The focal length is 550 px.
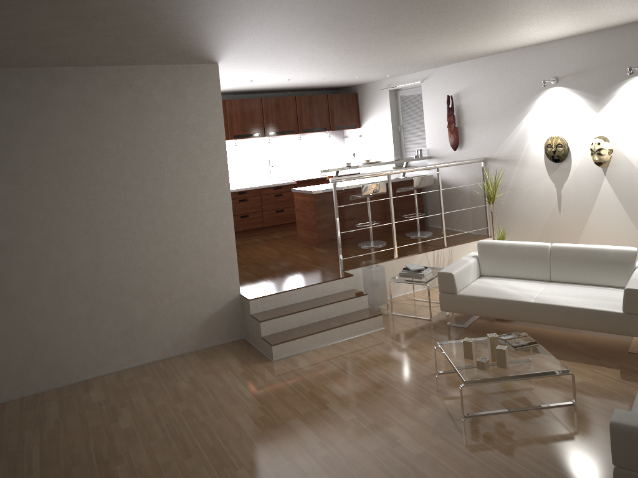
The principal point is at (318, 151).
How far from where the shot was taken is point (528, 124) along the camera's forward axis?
649cm

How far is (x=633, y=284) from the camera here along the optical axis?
4.37 m

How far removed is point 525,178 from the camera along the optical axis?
21.7 feet

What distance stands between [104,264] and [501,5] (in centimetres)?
400

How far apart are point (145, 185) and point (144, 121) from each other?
0.60m

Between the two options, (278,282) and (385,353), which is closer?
(385,353)

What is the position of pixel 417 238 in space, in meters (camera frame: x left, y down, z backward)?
(-1.35, 1.19, -7.48)

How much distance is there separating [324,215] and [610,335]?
12.2 ft

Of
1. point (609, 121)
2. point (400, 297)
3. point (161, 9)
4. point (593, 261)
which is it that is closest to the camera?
point (161, 9)

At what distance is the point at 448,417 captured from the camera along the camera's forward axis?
3.72 metres

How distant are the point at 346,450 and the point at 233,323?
2.34 metres

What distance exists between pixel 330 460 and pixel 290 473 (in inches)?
10.3

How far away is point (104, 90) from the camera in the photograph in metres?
4.99

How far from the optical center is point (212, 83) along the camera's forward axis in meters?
5.46

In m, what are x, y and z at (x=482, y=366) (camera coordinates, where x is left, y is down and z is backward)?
(-1.15, 1.51, -3.83)

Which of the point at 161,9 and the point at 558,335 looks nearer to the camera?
the point at 161,9

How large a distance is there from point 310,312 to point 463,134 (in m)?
3.46

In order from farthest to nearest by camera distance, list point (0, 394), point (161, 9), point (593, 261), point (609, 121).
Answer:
point (609, 121)
point (593, 261)
point (0, 394)
point (161, 9)

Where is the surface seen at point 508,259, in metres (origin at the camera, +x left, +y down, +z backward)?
(-1.90, 1.09, -5.47)

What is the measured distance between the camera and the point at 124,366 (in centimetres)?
504

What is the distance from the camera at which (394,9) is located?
145 inches

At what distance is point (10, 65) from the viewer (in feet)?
14.7
